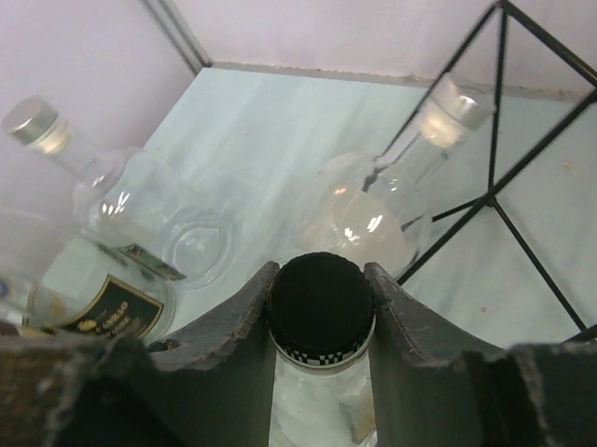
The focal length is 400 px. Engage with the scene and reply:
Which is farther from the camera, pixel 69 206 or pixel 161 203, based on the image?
pixel 69 206

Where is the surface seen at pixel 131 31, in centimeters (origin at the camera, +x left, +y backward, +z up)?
(24.9, -61.5, 28.9)

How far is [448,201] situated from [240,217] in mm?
237

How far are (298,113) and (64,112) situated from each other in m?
0.321

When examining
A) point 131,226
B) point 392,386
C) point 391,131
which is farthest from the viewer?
point 391,131

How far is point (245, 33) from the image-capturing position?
602mm

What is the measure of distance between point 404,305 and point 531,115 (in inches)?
16.12

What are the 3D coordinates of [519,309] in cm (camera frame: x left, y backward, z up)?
(-18.5, -32.5, -7.3)

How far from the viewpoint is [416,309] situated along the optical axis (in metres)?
0.095

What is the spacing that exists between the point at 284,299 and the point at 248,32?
58.0 centimetres

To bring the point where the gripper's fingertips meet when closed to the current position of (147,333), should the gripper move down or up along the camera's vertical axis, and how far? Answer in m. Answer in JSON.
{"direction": "down", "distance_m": 0.093}

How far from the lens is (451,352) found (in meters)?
0.068

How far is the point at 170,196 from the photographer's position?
371 mm

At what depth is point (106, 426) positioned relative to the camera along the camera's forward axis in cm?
4.0

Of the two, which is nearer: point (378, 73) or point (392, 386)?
point (392, 386)

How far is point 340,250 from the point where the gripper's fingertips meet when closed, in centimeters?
11.2

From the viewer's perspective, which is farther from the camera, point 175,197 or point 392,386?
point 175,197

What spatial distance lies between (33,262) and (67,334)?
0.269ft

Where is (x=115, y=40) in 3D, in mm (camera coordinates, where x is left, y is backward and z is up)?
(266, -597, 267)

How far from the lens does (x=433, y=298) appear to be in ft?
1.166

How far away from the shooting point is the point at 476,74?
18.28 inches

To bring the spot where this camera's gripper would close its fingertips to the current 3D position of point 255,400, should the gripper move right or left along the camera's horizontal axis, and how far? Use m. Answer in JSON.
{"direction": "left", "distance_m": 0.019}

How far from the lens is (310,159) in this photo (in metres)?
0.492

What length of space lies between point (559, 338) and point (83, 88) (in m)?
0.643

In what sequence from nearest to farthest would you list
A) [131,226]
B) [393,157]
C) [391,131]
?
[393,157] → [131,226] → [391,131]

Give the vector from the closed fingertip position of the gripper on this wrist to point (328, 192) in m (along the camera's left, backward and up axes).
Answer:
(-0.012, -0.121, 0.039)

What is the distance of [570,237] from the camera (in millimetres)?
338
